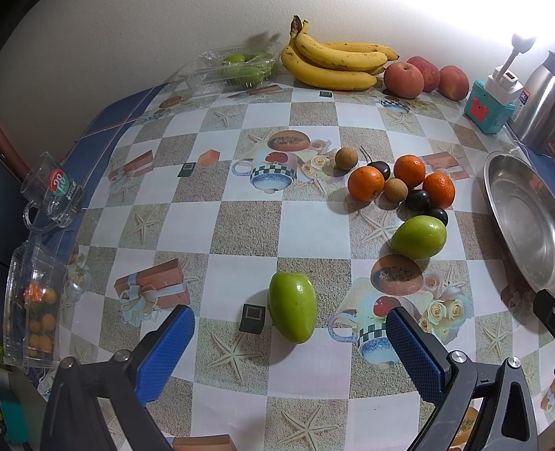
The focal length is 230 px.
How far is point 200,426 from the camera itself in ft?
0.451

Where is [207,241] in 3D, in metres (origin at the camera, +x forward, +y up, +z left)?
(0.225, -0.016, 0.071)

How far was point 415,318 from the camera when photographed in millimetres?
164

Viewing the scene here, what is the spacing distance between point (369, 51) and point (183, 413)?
575mm

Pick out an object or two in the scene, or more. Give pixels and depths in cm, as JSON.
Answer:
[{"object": "rounder green fruit", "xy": [419, 235], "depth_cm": 17.1}, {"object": "oblong green fruit", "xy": [292, 307], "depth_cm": 15.5}, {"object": "worktop", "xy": [247, 219], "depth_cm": 23.2}]

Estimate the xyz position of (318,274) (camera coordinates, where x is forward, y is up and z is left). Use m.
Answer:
(0.197, -0.043, -0.036)

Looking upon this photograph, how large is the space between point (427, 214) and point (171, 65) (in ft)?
2.007

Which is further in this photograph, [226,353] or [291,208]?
[291,208]

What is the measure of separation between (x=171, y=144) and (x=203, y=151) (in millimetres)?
65

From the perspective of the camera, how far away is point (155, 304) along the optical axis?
198 millimetres

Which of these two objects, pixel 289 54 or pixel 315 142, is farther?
pixel 289 54

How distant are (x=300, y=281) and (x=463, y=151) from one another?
317mm

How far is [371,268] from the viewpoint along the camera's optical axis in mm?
193

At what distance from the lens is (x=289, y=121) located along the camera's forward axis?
0.982 feet

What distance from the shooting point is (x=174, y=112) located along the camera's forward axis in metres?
0.355

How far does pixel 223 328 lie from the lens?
0.182 meters

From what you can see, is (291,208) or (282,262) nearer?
(282,262)

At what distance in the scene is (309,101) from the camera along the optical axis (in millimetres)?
319
